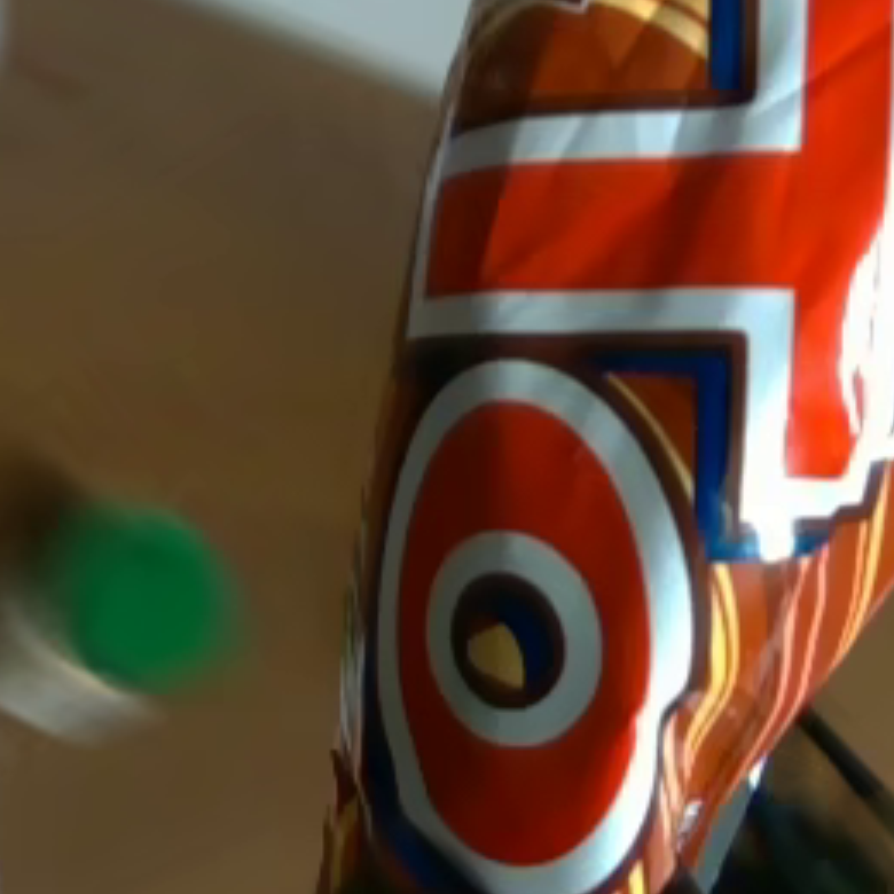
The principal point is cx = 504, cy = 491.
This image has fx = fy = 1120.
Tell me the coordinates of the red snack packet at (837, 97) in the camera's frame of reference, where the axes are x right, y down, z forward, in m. (0.023, -0.027, 0.077)
